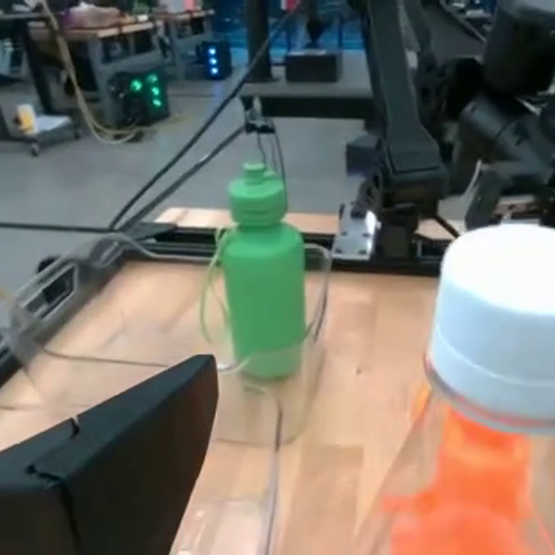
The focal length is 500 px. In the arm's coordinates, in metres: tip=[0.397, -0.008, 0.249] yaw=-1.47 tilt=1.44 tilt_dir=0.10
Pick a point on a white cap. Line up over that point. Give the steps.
White cap: pixel (534, 295)
Going straight down, the gripper lands: below the image
Gap right in the image ≈ 0.018 m
Gap up in the image ≈ -0.024 m, after correcting for the viewing angle (in raw pixels, the point is above the landing spot)
Image right, in the arm's axes = (cos(yaw), sin(yaw)) = (cos(-1.47), sin(-1.47)) = (0.101, -0.995)
Image up, in the arm's axes = (-sin(yaw), cos(yaw)) = (0.995, 0.101)
Move = gap right × image right + gap up × image up = 0.018 × (0.101, -0.995) + (-0.024) × (0.995, 0.101) = (-0.022, -0.020) m
Target = tip + move = (0.397, -0.008) + (-0.022, -0.020) = (0.375, -0.028) m
Length of the move = √((-0.022)² + (-0.020)²) = 0.030 m
Already lined up (within 0.02 m)? 0.030 ≥ 0.02, so no
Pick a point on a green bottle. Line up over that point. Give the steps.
Green bottle: pixel (264, 256)
Going straight down, the gripper lands: below the image
Gap right in the image ≈ -0.076 m
Gap up in the image ≈ 0.284 m
Image right, in the arm's axes = (cos(yaw), sin(yaw)) = (cos(-1.47), sin(-1.47)) = (0.101, -0.995)
Image up, in the arm's axes = (-sin(yaw), cos(yaw)) = (0.995, 0.101)
Move = gap right × image right + gap up × image up = -0.076 × (0.101, -0.995) + 0.284 × (0.995, 0.101) = (0.275, 0.104) m
Target = tip + move = (0.397, -0.008) + (0.275, 0.104) = (0.672, 0.096) m
Length of the move = √(0.275² + 0.104²) = 0.294 m
Already lined up (within 0.02 m)? 0.294 ≥ 0.02, so no
